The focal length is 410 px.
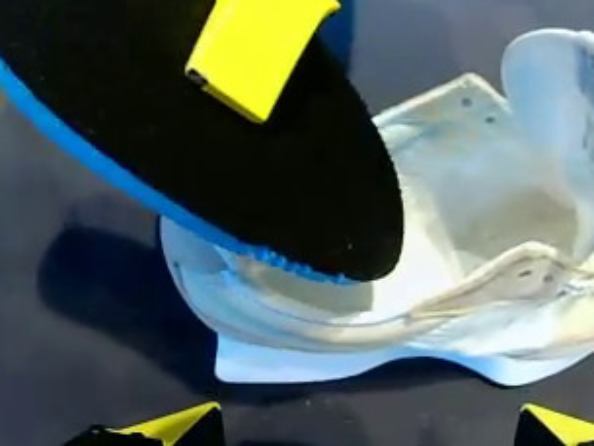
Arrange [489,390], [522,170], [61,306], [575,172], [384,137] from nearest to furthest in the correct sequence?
[575,172] < [522,170] < [384,137] < [489,390] < [61,306]

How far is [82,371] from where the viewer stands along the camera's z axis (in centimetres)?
20.2

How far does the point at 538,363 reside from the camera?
178 millimetres

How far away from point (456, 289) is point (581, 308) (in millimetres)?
95

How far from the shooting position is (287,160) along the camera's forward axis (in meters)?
0.09

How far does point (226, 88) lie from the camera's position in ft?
0.27

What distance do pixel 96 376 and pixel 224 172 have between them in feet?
0.60

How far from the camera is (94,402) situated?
0.633 ft

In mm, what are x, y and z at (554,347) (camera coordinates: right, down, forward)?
(121, 59, 161)

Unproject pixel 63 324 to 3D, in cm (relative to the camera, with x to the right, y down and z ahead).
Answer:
(-14.5, 5.6, 21.6)

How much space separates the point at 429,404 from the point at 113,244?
20.7 cm

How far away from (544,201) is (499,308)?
4.7cm

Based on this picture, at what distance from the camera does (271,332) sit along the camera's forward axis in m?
0.14

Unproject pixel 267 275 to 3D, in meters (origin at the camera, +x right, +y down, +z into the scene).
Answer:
(-0.010, 0.017, 0.135)

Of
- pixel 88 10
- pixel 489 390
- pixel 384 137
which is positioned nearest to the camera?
pixel 88 10

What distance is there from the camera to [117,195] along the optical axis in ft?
0.85

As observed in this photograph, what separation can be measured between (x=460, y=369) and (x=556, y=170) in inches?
4.76

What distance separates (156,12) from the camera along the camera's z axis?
75mm

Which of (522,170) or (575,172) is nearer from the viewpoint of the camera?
(575,172)

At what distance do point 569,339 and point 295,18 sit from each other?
18.2cm

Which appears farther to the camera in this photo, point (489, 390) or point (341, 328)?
point (489, 390)

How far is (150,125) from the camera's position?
2.70 inches
